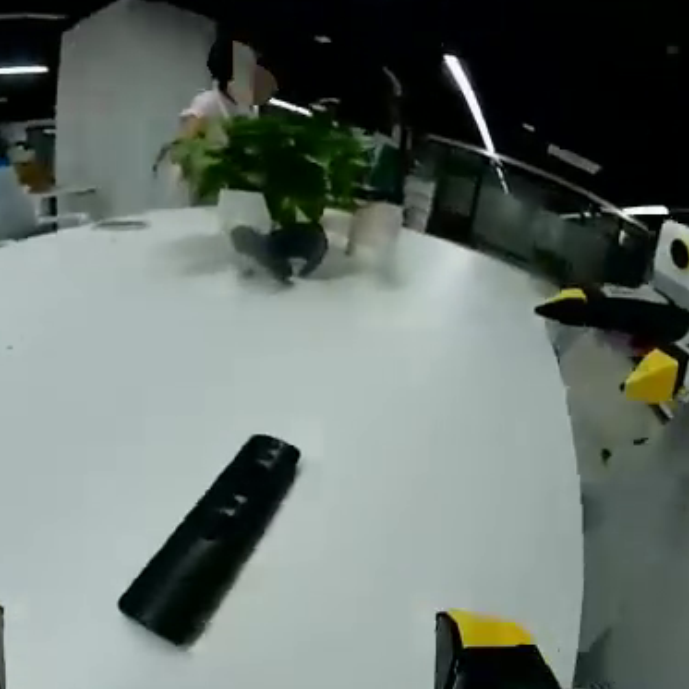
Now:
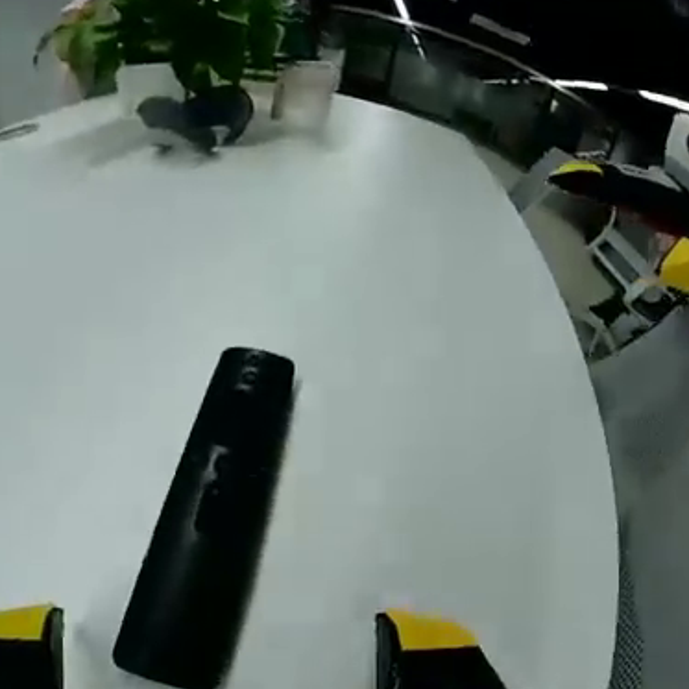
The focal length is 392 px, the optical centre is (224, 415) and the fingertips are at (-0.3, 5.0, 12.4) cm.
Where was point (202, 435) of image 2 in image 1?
[221, 488]
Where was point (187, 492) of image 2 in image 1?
[202, 519]
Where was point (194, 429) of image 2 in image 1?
[215, 484]
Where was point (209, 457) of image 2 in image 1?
[227, 501]
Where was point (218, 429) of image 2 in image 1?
[236, 486]
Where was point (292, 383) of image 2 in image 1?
[296, 466]
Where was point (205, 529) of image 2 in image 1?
[219, 539]
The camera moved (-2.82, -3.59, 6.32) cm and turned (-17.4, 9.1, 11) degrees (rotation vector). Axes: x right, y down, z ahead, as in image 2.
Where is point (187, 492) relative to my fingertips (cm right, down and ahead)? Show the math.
Same point in image 1: (202, 519)
Lens distortion: small
Without the rotation = (202, 519) rotated by (17.4, -9.1, -11) degrees = (149, 407)
Disparity in y = 407 - 492 = -85 px
Pixels from centre = 407 - 415 = -8 px
Depth = (focal length · move down - pixels from centre · move ahead) / disparity = (392 · (-3.59) - (-8) · 6.32) / (-85) = (-1407.28 - (-50.56)) / (-85) = -1356.72 / (-85) = 16.0 cm
Right of the camera = (x - centre x) · depth / focal length = (187 - 224) · 16.0 / 392 = -1.5 cm
Down from the camera = (y - centre y) · depth / focal length = (492 - 415) · 16.0 / 392 = 3.1 cm
Offset = (right, down, depth) - fingertips = (-1.5, 3.1, 16.0) - (-0.3, 5.0, 12.4) = (-1.2, -1.9, 3.6) cm
Is that point where the fingertips would close? no
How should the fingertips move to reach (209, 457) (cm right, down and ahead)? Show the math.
Same point in image 1: (227, 501)
Lens distortion: small
Without the rotation = (227, 501) rotated by (17.4, -9.1, -11) degrees = (170, 385)
Disparity in y = 385 - 457 = -72 px
Pixels from centre = 385 - 415 = -30 px
Depth = (focal length · move down - pixels from centre · move ahead) / disparity = (392 · (-3.59) - (-30) · 6.32) / (-72) = (-1407.28 - (-189.6)) / (-72) = -1217.68 / (-72) = 16.9 cm
Right of the camera = (x - centre x) · depth / focal length = (209 - 224) · 16.9 / 392 = -0.6 cm
Down from the camera = (y - centre y) · depth / focal length = (457 - 415) · 16.9 / 392 = 1.8 cm
Offset = (right, down, depth) - fingertips = (-0.6, 1.8, 16.9) - (-0.3, 5.0, 12.4) = (-0.3, -3.2, 4.5) cm
Is that point where the fingertips would close? no
